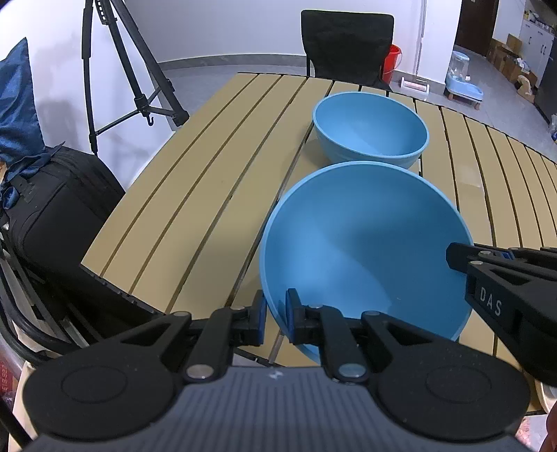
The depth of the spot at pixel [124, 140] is 84.4 centimetres.
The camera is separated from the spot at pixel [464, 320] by 12.9 centimetres.
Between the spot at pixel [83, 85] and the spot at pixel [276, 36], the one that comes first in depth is the spot at pixel [83, 85].
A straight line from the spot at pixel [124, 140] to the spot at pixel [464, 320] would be 109.9 centimetres long.
